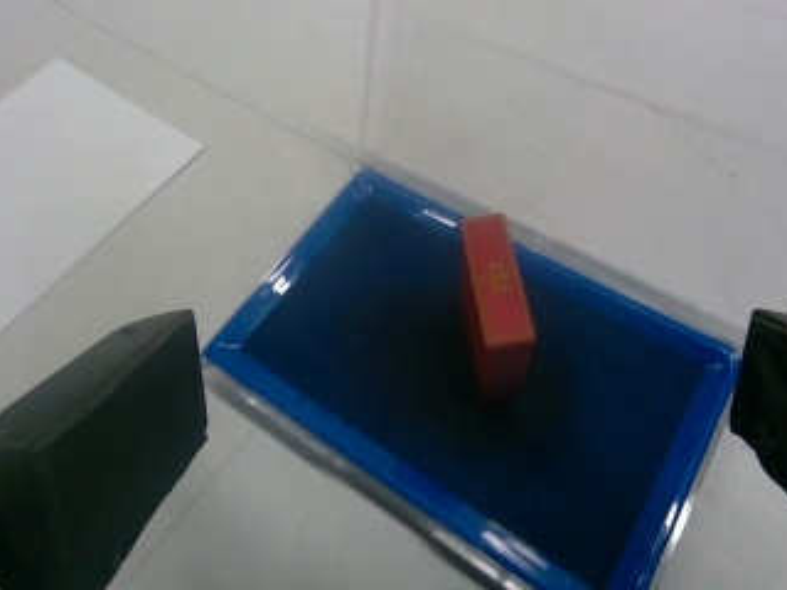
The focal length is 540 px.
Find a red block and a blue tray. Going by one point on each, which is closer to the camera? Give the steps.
Red block: pixel (500, 323), depth: about 11.1 cm
Blue tray: pixel (554, 475), depth: about 13.6 cm
Compare the depths: 11.1 < 13.6
Answer: red block
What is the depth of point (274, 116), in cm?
22.3
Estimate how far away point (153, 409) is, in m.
0.076
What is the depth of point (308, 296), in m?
0.164
